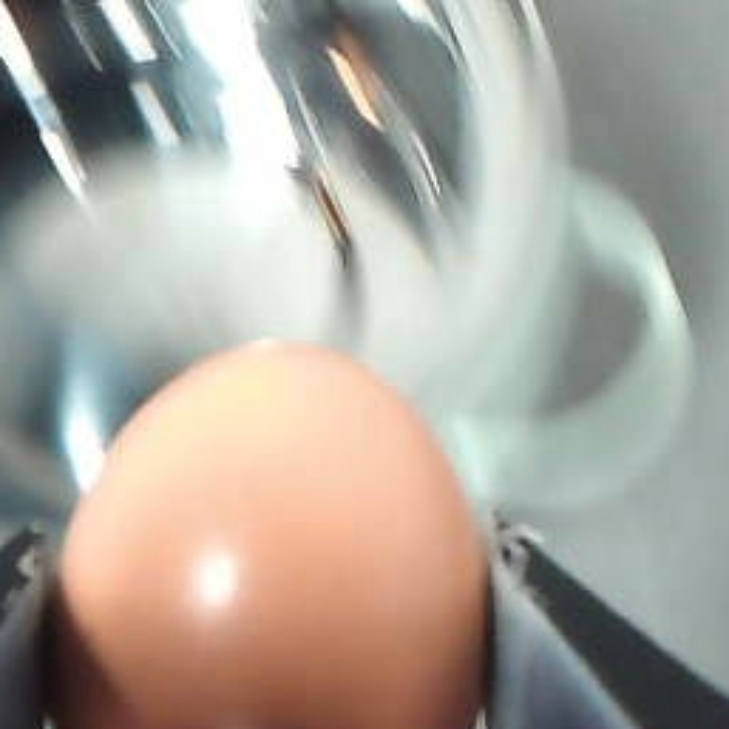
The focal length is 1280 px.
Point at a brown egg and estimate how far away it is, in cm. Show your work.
Pixel: (270, 608)
Endpoints: (52, 635), (486, 635)
Apparent span = 486 - 52 = 434 px
True span ≈ 3.9 cm
Depth = focal length × true span / apparent span = 1280 × 3.9 / 434 = 11.5 cm
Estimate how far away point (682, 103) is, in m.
0.442
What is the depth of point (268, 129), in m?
0.394
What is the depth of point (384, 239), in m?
0.379
